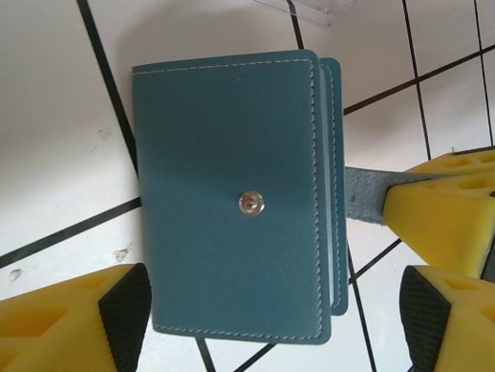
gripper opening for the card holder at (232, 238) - 3.0 inches
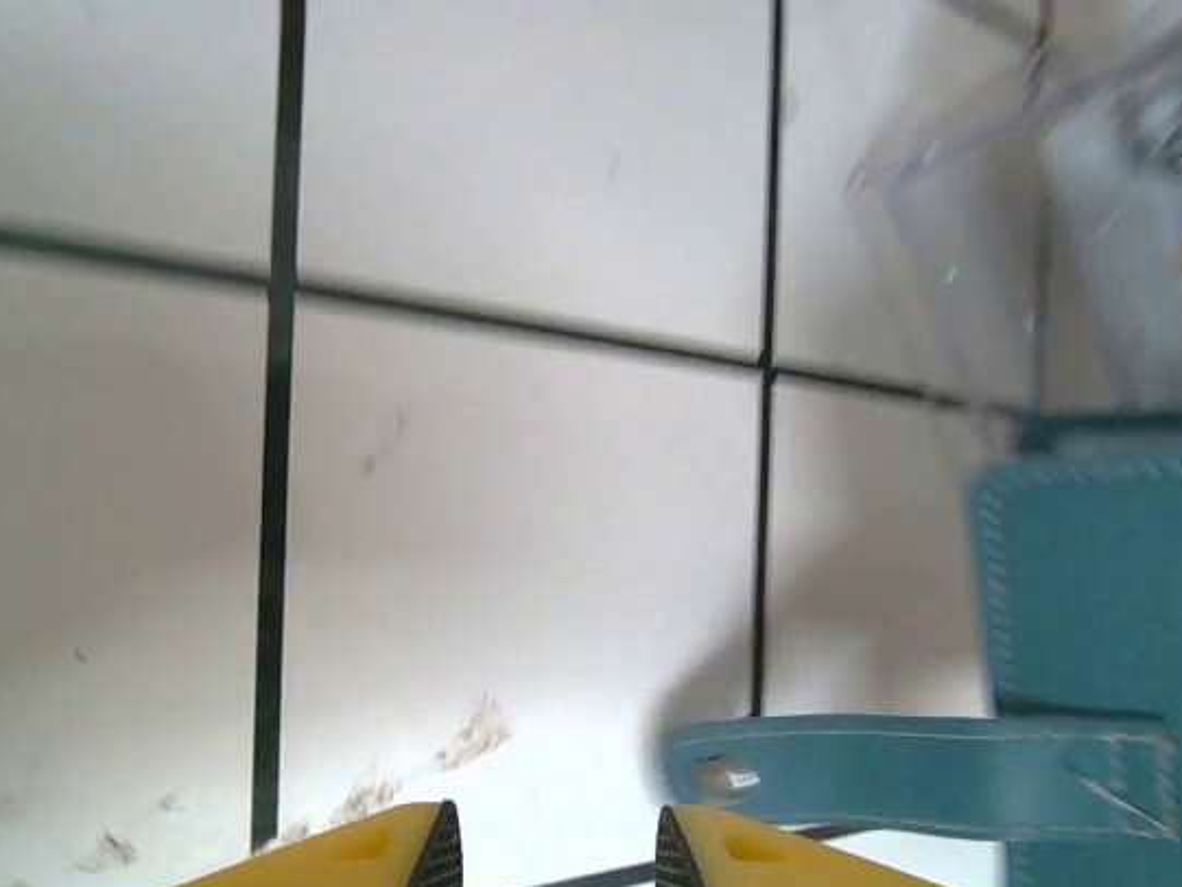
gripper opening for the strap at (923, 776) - 0.8 inches
